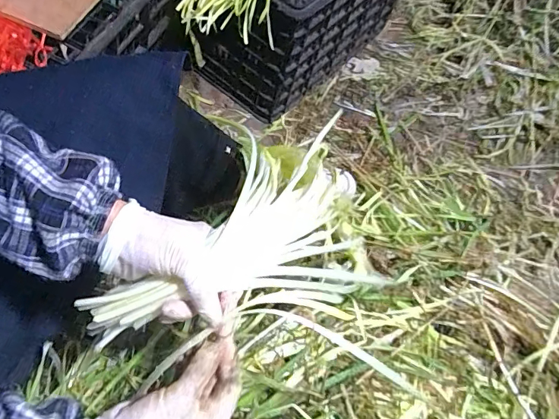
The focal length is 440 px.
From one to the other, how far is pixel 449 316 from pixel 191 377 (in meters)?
0.42

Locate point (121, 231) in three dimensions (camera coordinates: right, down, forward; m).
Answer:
(-0.125, 0.016, 0.330)

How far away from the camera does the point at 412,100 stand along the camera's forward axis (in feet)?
3.31

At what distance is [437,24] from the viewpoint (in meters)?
1.14

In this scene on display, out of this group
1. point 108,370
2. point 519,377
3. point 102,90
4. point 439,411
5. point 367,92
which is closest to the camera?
point 102,90

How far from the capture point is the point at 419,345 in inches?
23.80

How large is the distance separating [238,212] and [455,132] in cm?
75.0

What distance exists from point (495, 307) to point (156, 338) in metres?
0.47

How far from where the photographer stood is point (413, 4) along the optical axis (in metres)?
1.18

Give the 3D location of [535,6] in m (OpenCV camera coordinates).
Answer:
(0.580, -0.477, 1.079)

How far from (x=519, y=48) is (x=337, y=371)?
899 mm

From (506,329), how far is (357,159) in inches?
14.58

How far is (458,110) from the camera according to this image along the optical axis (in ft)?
3.32

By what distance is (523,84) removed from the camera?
41.07 inches

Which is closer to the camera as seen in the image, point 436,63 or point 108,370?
point 108,370

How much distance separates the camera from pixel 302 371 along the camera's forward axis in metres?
0.53

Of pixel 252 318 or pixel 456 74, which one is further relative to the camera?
pixel 456 74

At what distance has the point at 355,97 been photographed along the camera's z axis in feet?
3.21

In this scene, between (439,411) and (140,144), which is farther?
(439,411)

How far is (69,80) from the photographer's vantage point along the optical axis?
388mm

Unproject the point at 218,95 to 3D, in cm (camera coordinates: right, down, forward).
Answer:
(-13.5, -24.8, 91.3)

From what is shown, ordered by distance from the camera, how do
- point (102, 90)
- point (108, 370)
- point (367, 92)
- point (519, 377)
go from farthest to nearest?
point (367, 92) → point (519, 377) → point (108, 370) → point (102, 90)

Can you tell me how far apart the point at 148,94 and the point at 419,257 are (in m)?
0.50
